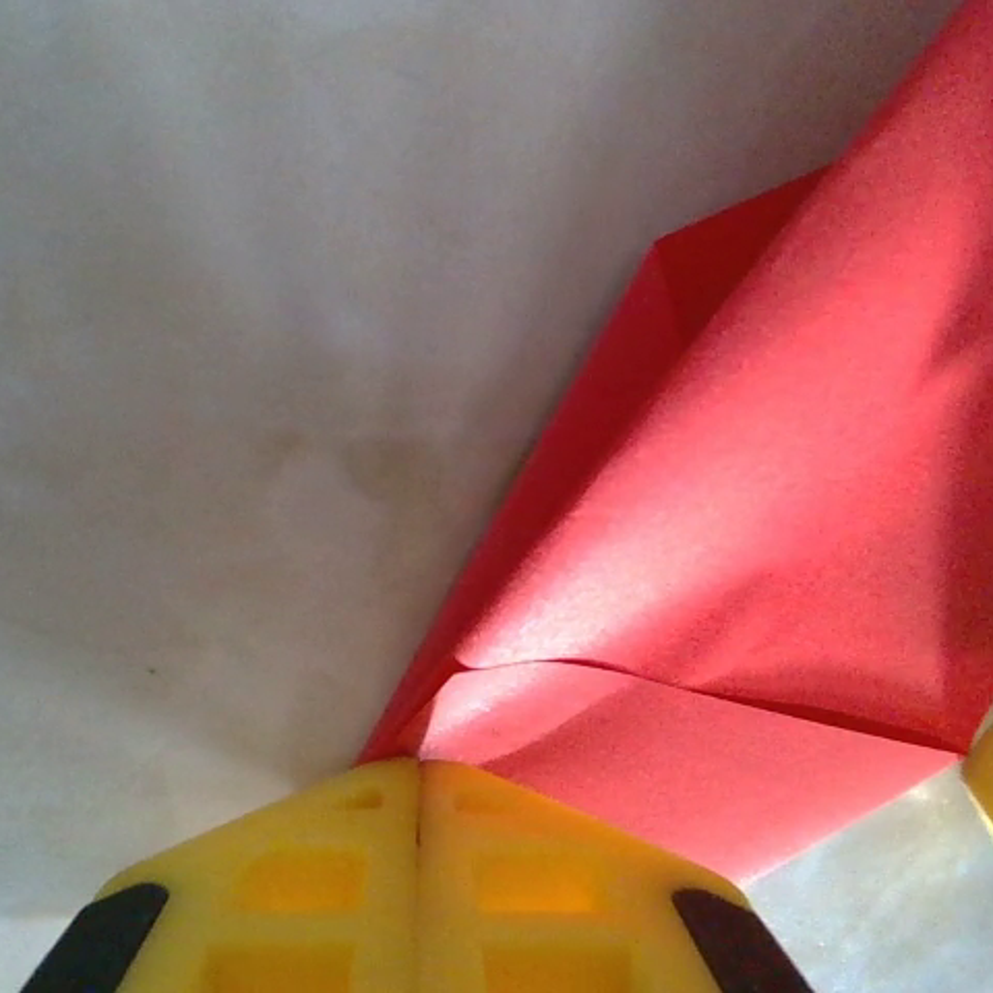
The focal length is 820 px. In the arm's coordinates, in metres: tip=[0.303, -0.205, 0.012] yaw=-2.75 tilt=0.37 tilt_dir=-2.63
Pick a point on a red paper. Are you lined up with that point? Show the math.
Red paper: pixel (772, 559)
Where the gripper would land: (418, 797)
Gap right in the image ≈ 0.038 m
Gap up in the image ≈ 0.027 m
Image right, in the arm's axes = (cos(yaw), sin(yaw)) = (cos(-2.75), sin(-2.75)) = (-0.924, -0.382)
Image up, in the arm's axes = (-sin(yaw), cos(yaw)) = (0.382, -0.924)
Move = gap right × image right + gap up × image up = 0.038 × (-0.924, -0.382) + 0.027 × (0.382, -0.924) = (-0.025, -0.039) m
Goal = tip + move = (0.303, -0.205) + (-0.025, -0.039) = (0.278, -0.244) m
Length of the move = √((-0.025)² + (-0.039)²) = 0.046 m
Lined up (within 0.02 m)? 0.046 ≥ 0.02, so no
